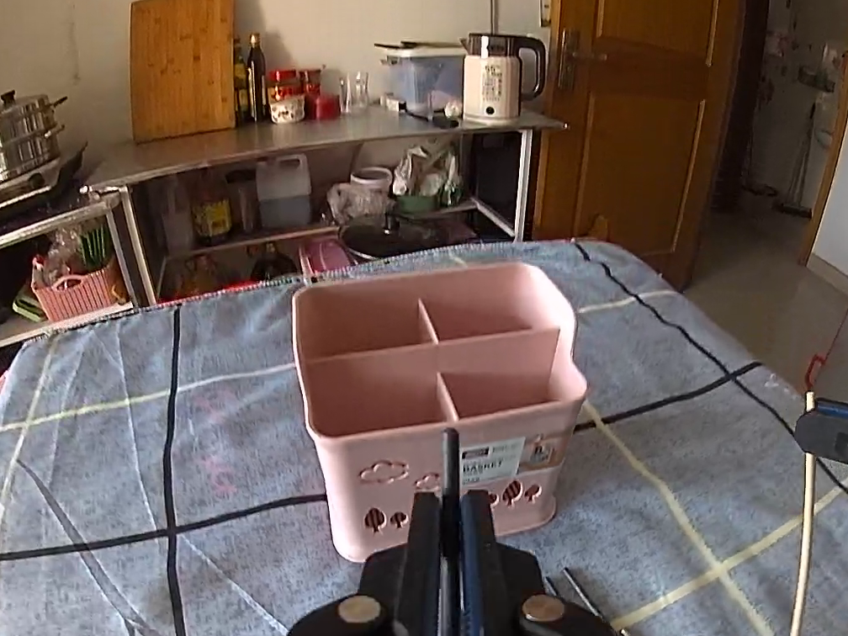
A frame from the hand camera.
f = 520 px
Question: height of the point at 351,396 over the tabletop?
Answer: It's 9.4 cm up.

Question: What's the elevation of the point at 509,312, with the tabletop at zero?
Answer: Its height is 10.5 cm.

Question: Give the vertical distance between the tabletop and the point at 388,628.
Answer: It's 20.0 cm up.

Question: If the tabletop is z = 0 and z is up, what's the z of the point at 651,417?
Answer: Its height is 0.0 cm.

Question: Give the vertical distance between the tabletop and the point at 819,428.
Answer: Its height is 16.2 cm.

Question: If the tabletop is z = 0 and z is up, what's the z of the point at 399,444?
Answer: Its height is 9.4 cm.

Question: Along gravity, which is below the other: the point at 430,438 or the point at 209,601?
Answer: The point at 209,601 is lower.

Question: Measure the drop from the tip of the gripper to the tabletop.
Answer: The tips are 17.1 cm up.

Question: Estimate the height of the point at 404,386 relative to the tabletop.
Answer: Its height is 9.4 cm.

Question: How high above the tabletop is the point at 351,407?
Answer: It's 8.7 cm up.

